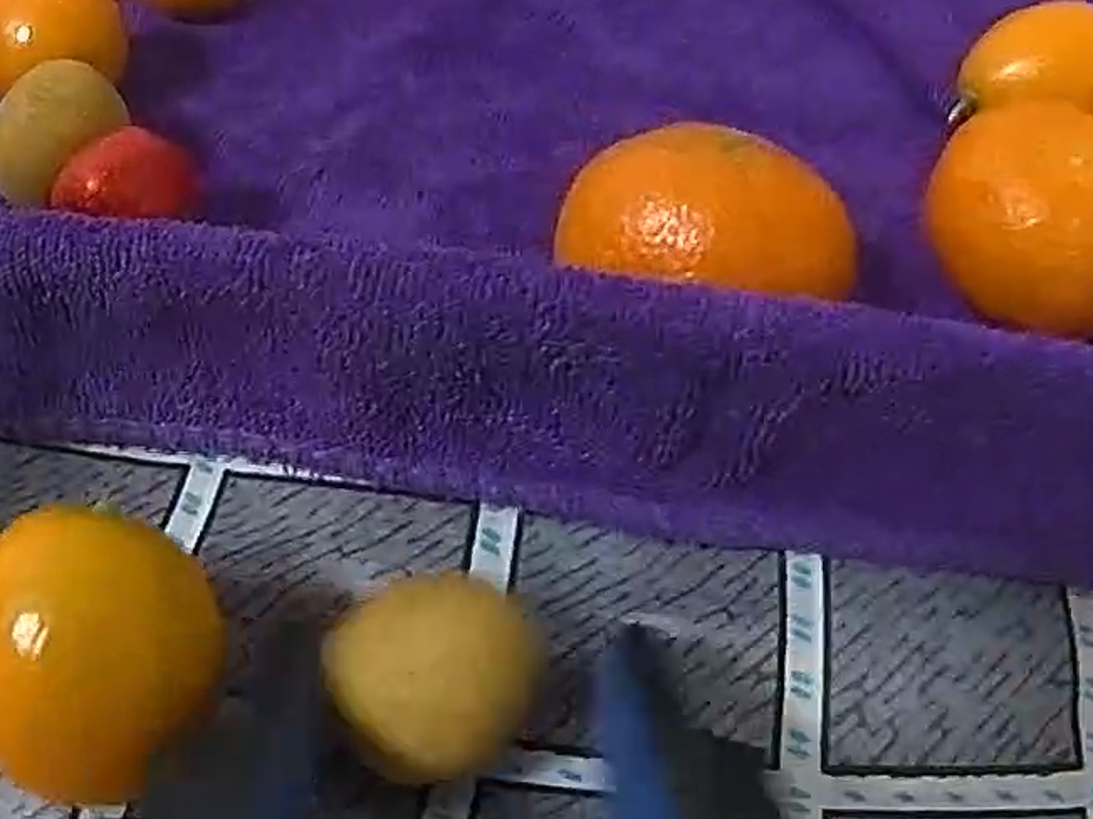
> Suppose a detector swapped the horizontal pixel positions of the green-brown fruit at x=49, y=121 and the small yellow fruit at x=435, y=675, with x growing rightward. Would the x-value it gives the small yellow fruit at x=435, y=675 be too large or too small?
Too small
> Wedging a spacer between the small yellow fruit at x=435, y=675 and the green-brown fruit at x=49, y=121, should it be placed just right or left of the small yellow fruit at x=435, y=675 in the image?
Left
